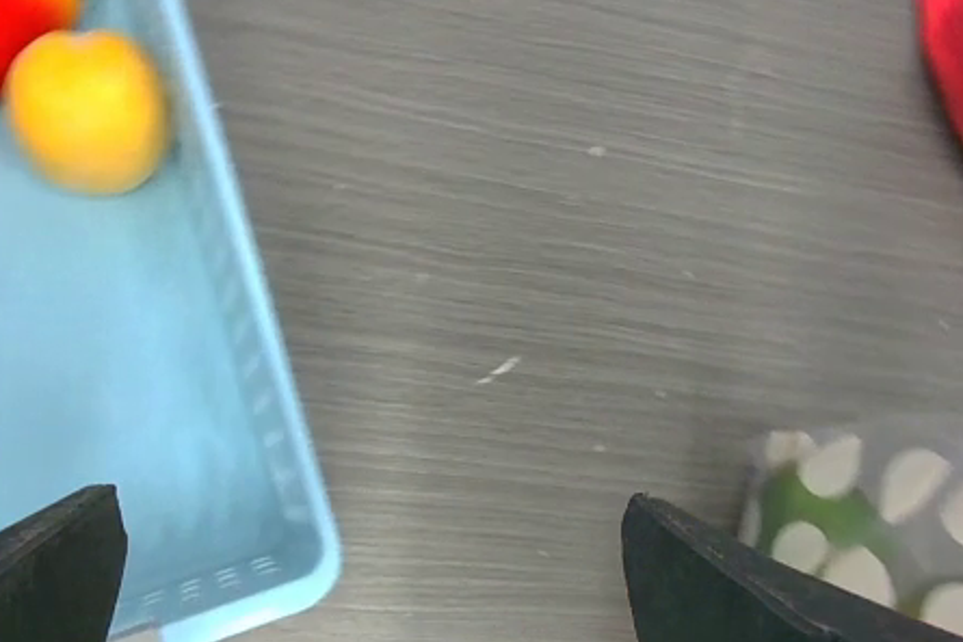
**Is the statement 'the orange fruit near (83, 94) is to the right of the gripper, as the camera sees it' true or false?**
False.

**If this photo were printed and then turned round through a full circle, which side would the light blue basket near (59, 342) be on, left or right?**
Left.

